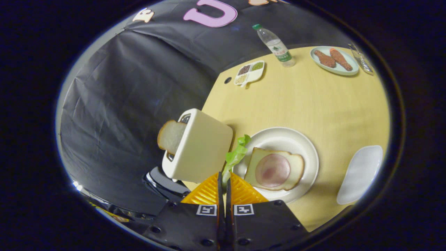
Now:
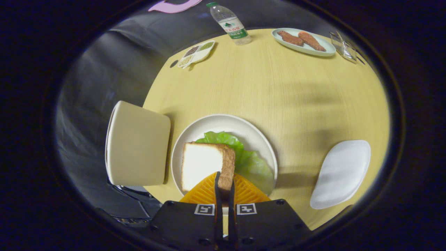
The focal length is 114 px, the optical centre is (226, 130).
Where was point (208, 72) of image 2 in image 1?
[264, 91]
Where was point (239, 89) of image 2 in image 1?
[292, 108]
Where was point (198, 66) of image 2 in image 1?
[254, 85]
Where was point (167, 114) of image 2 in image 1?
[229, 125]
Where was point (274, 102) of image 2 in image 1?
[318, 118]
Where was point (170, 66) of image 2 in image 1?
[225, 82]
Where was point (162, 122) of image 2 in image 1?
[226, 131]
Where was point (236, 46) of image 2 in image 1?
[283, 68]
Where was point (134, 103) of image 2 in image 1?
hidden
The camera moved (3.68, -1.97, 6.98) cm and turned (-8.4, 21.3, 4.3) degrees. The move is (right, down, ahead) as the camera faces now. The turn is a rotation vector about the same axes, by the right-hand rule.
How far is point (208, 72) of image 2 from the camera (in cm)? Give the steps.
Match in image 1: (264, 91)
Lens distortion: too large to triangulate
Depth by eye ≈ 30.1 cm
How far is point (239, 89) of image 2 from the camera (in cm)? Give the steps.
Match in image 1: (292, 108)
Lens distortion: too large to triangulate
Depth by eye ≈ 23.9 cm
